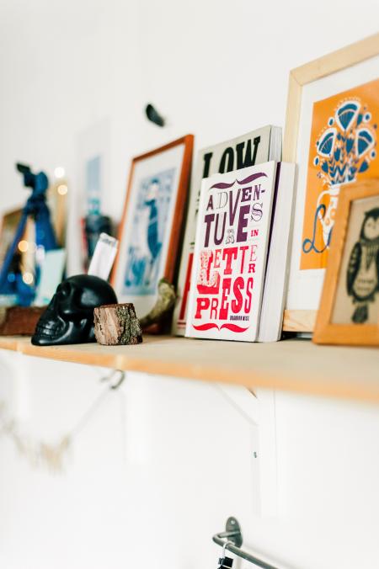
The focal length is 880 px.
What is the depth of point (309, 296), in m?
1.063
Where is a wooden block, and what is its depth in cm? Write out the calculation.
Location: (117, 325)
Opposite edges: (93, 316), (141, 333)
Apparent size = sqrt((141 - 93)^2 + (333 - 316)^2) = 51 px
Actual size: about 6.3 cm
Depth = focal length * actual size / apparent size = 880 * 6.3 / 51 = 108.7 cm
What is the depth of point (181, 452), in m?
1.333
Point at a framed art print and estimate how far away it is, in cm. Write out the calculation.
Location: (152, 222)
Opposite edges: (136, 313), (170, 143)
Apparent size = sqrt((170 - 136)^2 + (313 - 143)^2) = 173 px
Actual size: about 26.1 cm
Depth = focal length * actual size / apparent size = 880 * 26.1 / 173 = 132.8 cm
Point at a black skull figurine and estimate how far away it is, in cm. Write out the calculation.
Location: (72, 311)
Opposite edges: (40, 345), (103, 279)
Apparent size = sqrt((103 - 40)^2 + (345 - 279)^2) = 91 px
Actual size: about 11.8 cm
Depth = focal length * actual size / apparent size = 880 * 11.8 / 91 = 114.1 cm
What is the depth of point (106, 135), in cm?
156.0
